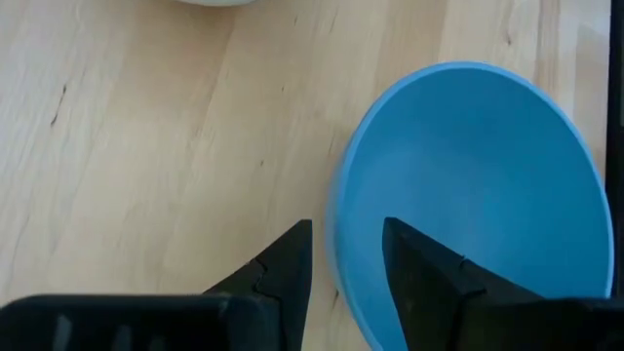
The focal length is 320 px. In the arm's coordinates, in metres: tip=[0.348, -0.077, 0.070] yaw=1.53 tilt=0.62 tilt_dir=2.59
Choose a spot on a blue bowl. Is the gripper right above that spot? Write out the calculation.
Blue bowl: at (466, 160)
Going straight down, the gripper lands at: (336, 234)
Offset right in the picture ≈ 0.113 m
Offset up in the picture ≈ 0.049 m
Picture right, in the arm's axes = (cos(yaw), sin(yaw)) = (cos(1.53), sin(1.53)) = (0.041, 0.999)
Picture up, in the arm's axes = (-sin(yaw), cos(yaw)) = (-0.999, 0.041)
Move = offset right × picture right + offset up × picture up = 0.113 × (0.041, 0.999) + 0.049 × (-0.999, 0.041) = (-0.044, 0.115) m
Target = tip + move = (0.348, -0.077) + (-0.044, 0.115) = (0.304, 0.038) m
Distance to move = √((-0.044)² + 0.115²) = 0.123 m
Lined up (within 0.02 m)? 0.123 ≥ 0.02, so no
